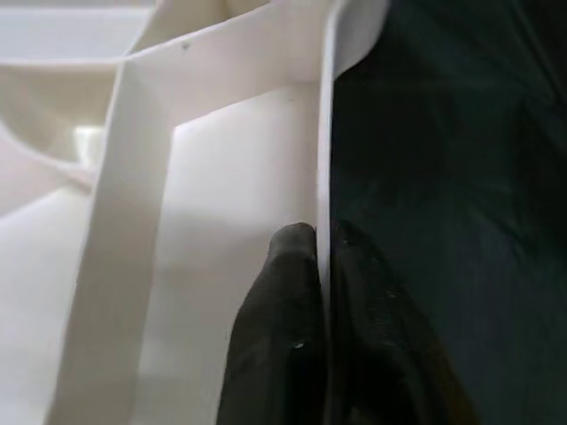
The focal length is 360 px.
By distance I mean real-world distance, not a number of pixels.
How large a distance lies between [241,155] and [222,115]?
1.9cm

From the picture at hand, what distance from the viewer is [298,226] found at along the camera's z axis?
85mm

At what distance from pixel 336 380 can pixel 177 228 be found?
9.3 cm

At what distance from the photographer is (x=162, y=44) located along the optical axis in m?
0.139

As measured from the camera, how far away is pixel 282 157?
13.8 centimetres

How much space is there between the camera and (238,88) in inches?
6.00

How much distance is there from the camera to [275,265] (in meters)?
0.071

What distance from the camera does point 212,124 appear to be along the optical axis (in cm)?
15.1

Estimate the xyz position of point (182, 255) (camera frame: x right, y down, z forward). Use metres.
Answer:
(-0.039, 0.017, 0.138)

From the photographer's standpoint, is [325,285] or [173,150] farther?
[173,150]

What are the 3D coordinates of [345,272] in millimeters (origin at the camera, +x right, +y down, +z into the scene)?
(12, 12, 70)

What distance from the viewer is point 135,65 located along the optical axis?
129 millimetres

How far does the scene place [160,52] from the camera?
0.135 m

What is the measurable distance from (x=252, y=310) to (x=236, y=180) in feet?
0.300

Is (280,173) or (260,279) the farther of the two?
(280,173)

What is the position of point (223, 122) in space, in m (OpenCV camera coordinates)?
(-0.026, -0.037, 0.151)

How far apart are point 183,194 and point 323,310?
0.093 metres

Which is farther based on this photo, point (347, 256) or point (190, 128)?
point (190, 128)

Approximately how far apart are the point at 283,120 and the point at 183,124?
4.1 cm

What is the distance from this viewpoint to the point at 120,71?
0.129 m
